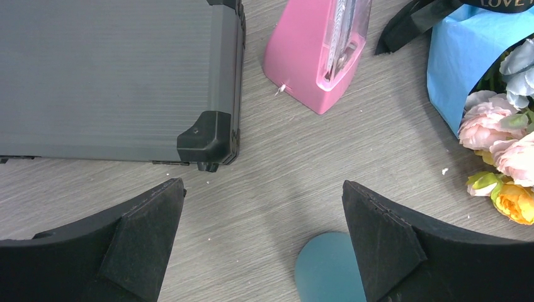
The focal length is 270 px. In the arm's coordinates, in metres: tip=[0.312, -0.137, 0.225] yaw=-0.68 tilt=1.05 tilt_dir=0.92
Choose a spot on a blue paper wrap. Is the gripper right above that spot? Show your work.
Blue paper wrap: pixel (477, 33)
Spot straight below the gripper: (271, 194)
Gap right in the picture ~ 0.211 m
Gap up in the picture ~ 0.156 m
Picture right, in the arm's axes = (cos(yaw), sin(yaw)) = (cos(-0.68), sin(-0.68)) = (0.778, -0.629)
Picture up, in the arm's axes = (-sin(yaw), cos(yaw)) = (0.629, 0.778)
Move = gap right * picture right + gap up * picture up = 0.211 * (0.778, -0.629) + 0.156 * (0.629, 0.778) = (0.262, -0.011) m
Goal = tip + move = (0.312, -0.137) + (0.262, -0.011) = (0.574, -0.148) m
Distance to move = sqrt(0.262**2 + (-0.011)**2) = 0.262 m
Lined up (within 0.02 m)? 0.262 >= 0.02, so no
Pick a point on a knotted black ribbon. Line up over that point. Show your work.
Knotted black ribbon: pixel (423, 12)
Spot straight below the gripper: (271, 194)
Gap right in the picture ~ 0.178 m
Gap up in the picture ~ 0.204 m
Picture right, in the arm's axes = (cos(yaw), sin(yaw)) = (cos(-0.68), sin(-0.68)) = (0.778, -0.629)
Picture up, in the arm's axes = (-sin(yaw), cos(yaw)) = (0.629, 0.778)
Move = gap right * picture right + gap up * picture up = 0.178 * (0.778, -0.629) + 0.204 * (0.629, 0.778) = (0.267, 0.047) m
Goal = tip + move = (0.312, -0.137) + (0.267, 0.047) = (0.579, -0.090) m
Distance to move = sqrt(0.267**2 + 0.047**2) = 0.271 m
Lined up before the move (within 0.02 m)? 0.271 >= 0.02, so no
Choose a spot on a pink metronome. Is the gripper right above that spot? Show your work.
Pink metronome: pixel (316, 43)
Spot straight below the gripper: (271, 194)
Gap right in the picture ~ 0.045 m
Gap up in the picture ~ 0.133 m
Picture right, in the arm's axes = (cos(yaw), sin(yaw)) = (cos(-0.68), sin(-0.68)) = (0.778, -0.629)
Picture up, in the arm's axes = (-sin(yaw), cos(yaw)) = (0.629, 0.778)
Move = gap right * picture right + gap up * picture up = 0.045 * (0.778, -0.629) + 0.133 * (0.629, 0.778) = (0.119, 0.075) m
Goal = tip + move = (0.312, -0.137) + (0.119, 0.075) = (0.431, -0.062) m
Distance to move = sqrt(0.119**2 + 0.075**2) = 0.141 m
Lined up (within 0.02 m)? 0.141 >= 0.02, so no
